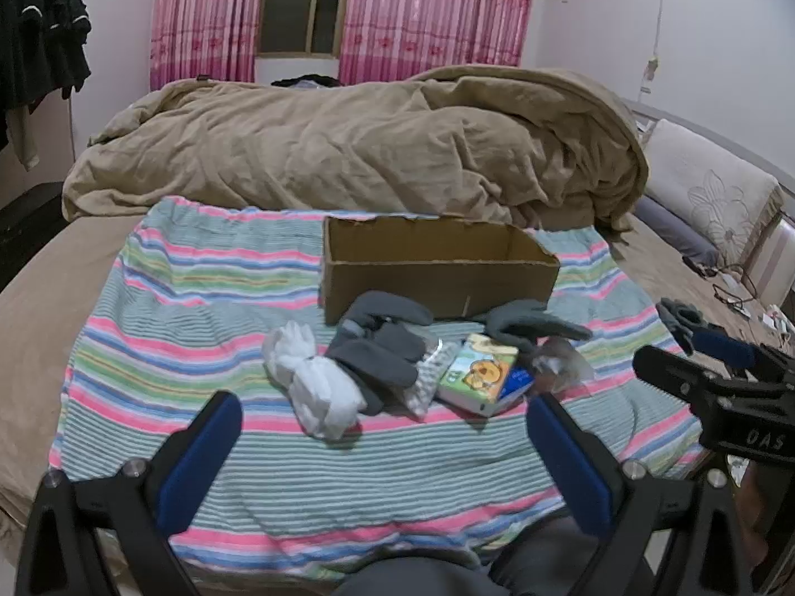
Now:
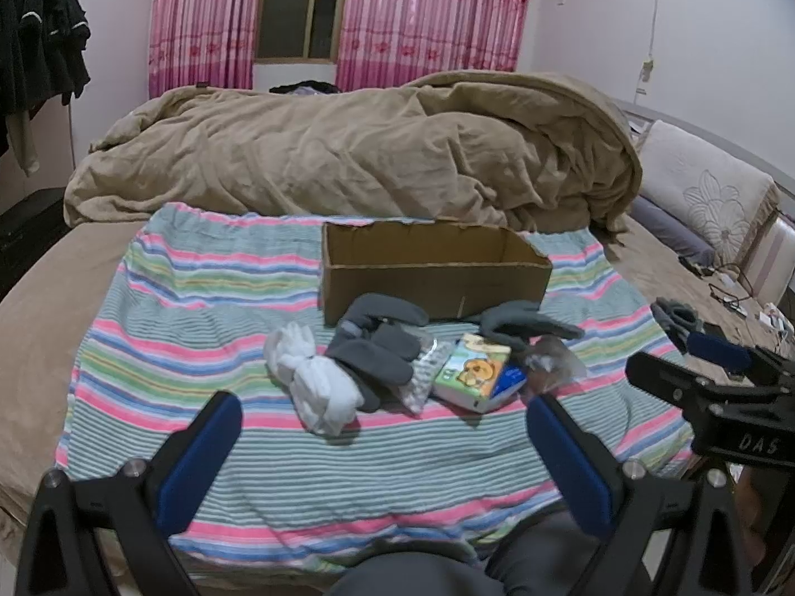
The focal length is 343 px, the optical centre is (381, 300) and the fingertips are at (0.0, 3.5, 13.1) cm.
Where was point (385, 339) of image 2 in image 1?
[388, 340]
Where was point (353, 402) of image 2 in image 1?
[355, 405]
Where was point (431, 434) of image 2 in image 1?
[435, 438]
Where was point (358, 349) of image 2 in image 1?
[360, 349]
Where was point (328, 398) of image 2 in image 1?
[329, 401]
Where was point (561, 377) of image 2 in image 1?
[569, 380]
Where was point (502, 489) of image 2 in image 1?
[507, 496]
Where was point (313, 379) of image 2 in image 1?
[313, 382]
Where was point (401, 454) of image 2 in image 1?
[404, 459]
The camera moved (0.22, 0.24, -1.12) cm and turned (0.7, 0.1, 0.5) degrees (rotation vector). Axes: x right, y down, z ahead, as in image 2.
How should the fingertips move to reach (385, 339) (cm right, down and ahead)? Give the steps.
In image 1: (388, 340)
Lens distortion: small
Corrected for the turn = (388, 340) rotated by (-0.7, -0.1, -0.5) degrees = (388, 344)
Disparity in y = 344 - 339 = 5 px, too small to triangulate
Estimated depth ≈ 28.1 cm
Right of the camera = (x - centre x) * depth / focal length = (385 - 381) * 28.1 / 343 = 0.3 cm
Down from the camera = (y - centre y) * depth / focal length = (339 - 300) * 28.1 / 343 = 3.2 cm
Offset = (right, down, depth) - fingertips = (0.3, 3.2, 28.1) - (0.0, 3.5, 13.1) = (0.3, -0.3, 15.0) cm
If I closed now, would that point be between the fingertips? no
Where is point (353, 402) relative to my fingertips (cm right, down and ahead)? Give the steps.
In image 1: (355, 405)
Lens distortion: small
Corrected for the turn = (355, 405) rotated by (-0.7, -0.1, -0.5) degrees = (355, 410)
Disparity in y = 410 - 402 = 8 px, too small to triangulate
Estimated depth ≈ 22.8 cm
Right of the camera ≈ -1.9 cm
Down from the camera ≈ 7.0 cm
Offset = (right, down, depth) - fingertips = (-1.9, 7.0, 22.8) - (0.0, 3.5, 13.1) = (-1.9, 3.5, 9.7) cm
If I closed now, would that point be between the fingertips? no
